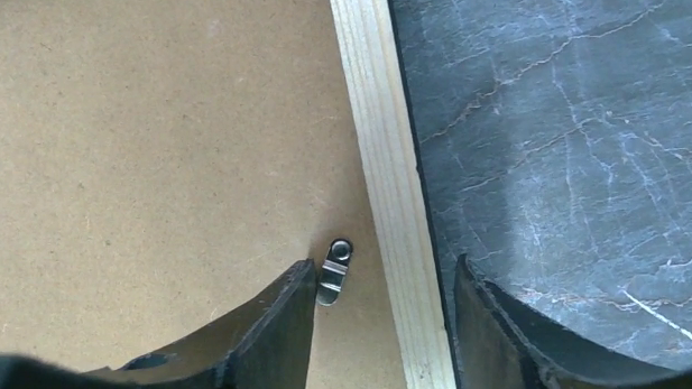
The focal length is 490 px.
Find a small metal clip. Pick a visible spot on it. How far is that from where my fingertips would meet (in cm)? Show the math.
Where the fingertips would meet: at (384, 270), depth ≈ 15.0 cm
Small metal clip: at (341, 248), depth ≈ 15.6 cm
Forward = object depth − fingertip depth = 15.6 − 15.0 = 0.6 cm
Right of the fingertips ≈ -1.4 cm
Down from the fingertips ≈ -0.6 cm
Straight-line distance = √(forward² + right² + down²) = √(0.6² + (-1.4)² + (-0.6)²) = 1.6 cm
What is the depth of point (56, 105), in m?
0.16
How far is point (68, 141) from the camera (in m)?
0.16
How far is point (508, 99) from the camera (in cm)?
14.7
